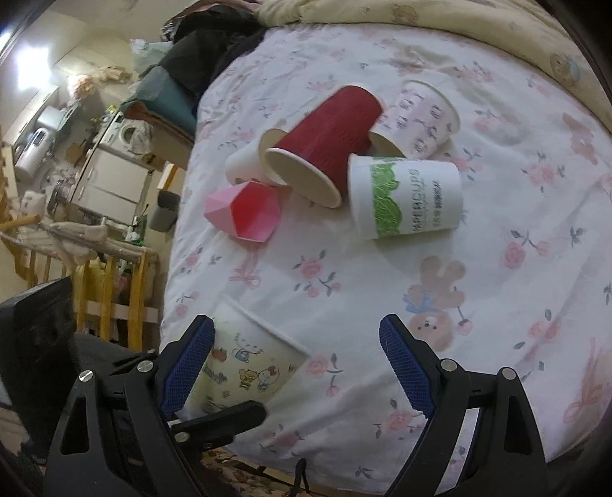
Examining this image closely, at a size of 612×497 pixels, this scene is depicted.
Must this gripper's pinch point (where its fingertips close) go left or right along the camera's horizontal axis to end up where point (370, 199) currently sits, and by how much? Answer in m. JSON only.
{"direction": "right", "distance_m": 0.050}

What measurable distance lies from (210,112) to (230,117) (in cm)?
9.9

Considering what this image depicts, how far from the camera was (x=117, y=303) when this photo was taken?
154.0 cm

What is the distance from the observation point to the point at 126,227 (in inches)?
77.75

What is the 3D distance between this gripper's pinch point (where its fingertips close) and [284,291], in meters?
0.11

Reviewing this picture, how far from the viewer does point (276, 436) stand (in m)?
0.18

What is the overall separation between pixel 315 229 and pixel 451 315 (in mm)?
157

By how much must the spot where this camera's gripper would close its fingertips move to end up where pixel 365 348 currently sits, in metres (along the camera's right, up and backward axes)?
(0.056, -0.041, -0.050)

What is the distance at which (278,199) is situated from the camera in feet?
0.92

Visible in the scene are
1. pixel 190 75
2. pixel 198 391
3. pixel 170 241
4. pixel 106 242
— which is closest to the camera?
pixel 198 391

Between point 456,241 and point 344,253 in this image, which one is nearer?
point 456,241

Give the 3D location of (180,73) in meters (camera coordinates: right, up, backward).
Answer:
(-0.329, 0.512, -0.457)

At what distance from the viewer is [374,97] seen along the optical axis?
19.5 centimetres

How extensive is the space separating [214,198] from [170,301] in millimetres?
174

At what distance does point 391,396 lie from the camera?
0.485 feet

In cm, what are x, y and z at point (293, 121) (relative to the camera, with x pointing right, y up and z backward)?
(-0.5, 20.3, -31.6)

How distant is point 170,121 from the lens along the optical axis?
458 mm

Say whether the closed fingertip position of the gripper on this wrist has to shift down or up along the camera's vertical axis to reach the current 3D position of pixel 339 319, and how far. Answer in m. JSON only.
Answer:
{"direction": "down", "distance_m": 0.021}

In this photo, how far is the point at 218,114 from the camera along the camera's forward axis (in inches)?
17.42

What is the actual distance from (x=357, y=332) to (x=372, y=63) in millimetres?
384

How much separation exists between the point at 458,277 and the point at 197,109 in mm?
666

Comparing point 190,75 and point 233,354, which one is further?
point 190,75

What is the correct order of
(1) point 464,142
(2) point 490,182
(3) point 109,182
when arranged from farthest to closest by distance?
(3) point 109,182 → (1) point 464,142 → (2) point 490,182

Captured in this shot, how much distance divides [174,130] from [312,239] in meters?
0.51

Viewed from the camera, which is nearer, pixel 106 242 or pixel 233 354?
pixel 233 354

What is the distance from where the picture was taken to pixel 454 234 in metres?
0.16

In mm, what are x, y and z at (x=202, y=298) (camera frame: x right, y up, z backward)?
(-125, -58, -291)
